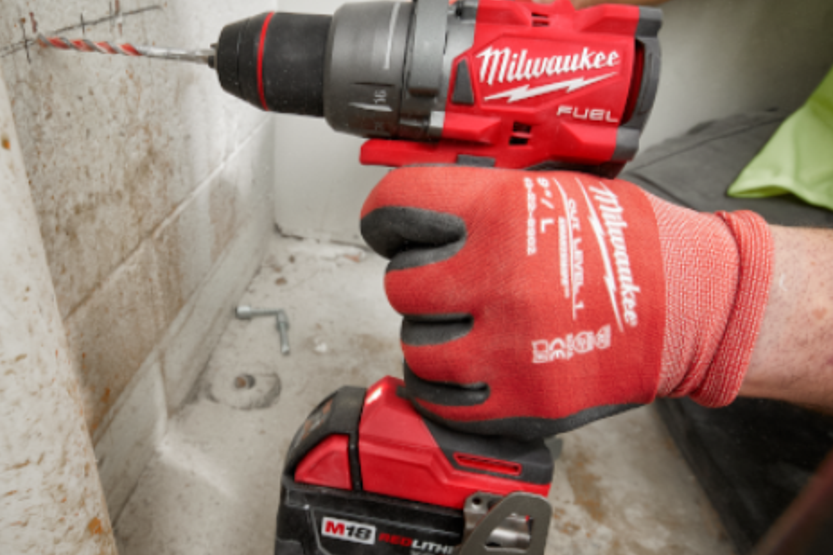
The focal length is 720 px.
The red work glove at (x=561, y=295) measures 3.7 inches across.
Relative to the camera, the red power drill at (x=417, y=115) sits at a depth of 11.7 inches.
The masonry drill bit at (x=130, y=49) sits 11.5 inches from the camera.
